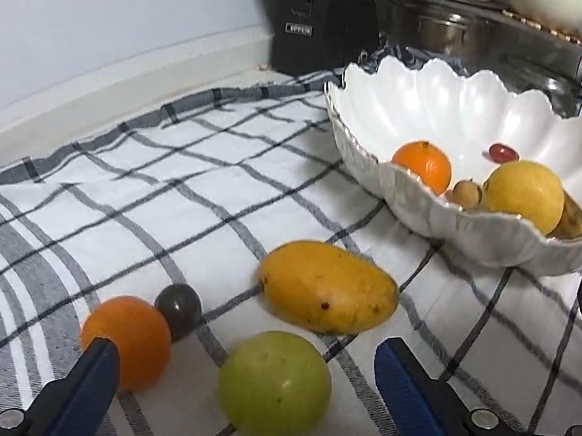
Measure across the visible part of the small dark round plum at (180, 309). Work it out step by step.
Physical size ≈ 2.8 cm
Opposite edges: (167, 286), (193, 331)
Size in the image = √((193 − 167)² + (331 − 286)²) = 52 px
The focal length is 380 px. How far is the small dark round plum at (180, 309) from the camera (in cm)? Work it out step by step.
Depth = focal length × physical size / size in the image = 380 × 2.8 / 52 = 20.5 cm
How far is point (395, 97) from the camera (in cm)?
33.9
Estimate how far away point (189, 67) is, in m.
0.450
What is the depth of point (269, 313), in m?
0.211
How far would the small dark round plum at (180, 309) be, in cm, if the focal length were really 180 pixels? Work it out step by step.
Depth = focal length × physical size / size in the image = 180 × 2.8 / 52 = 9.7 cm
